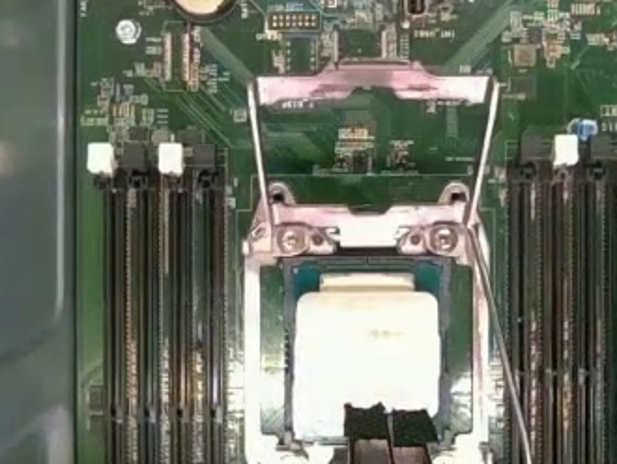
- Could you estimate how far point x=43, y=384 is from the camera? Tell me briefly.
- About 223 millimetres from the camera.
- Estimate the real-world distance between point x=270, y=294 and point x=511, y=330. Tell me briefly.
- 76 millimetres or so.
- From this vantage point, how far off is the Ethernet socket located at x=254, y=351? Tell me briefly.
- This photo doesn't show any Ethernet socket.
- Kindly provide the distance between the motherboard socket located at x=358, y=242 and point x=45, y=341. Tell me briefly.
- Looks like 96 millimetres.
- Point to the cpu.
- x=358, y=345
